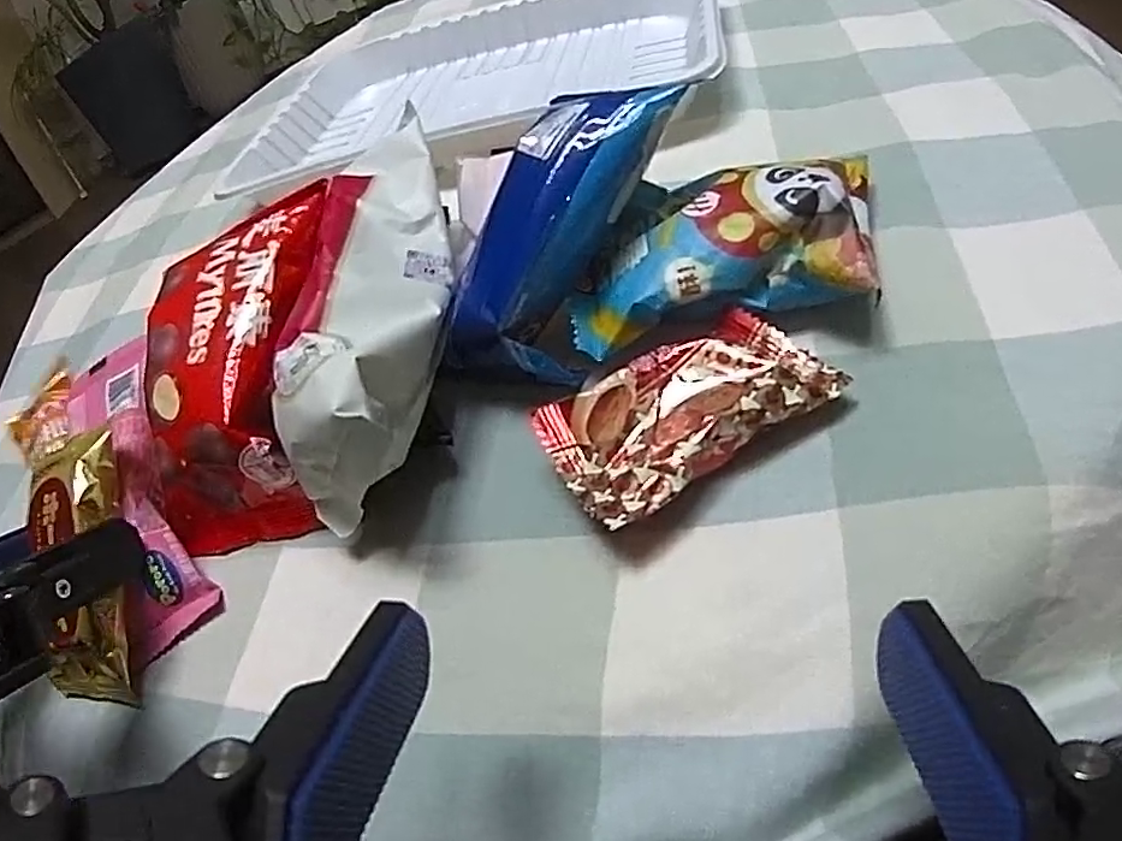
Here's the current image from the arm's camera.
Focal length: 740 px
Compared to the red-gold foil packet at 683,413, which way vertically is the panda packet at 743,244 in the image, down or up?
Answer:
up
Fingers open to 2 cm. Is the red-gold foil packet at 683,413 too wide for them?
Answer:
yes
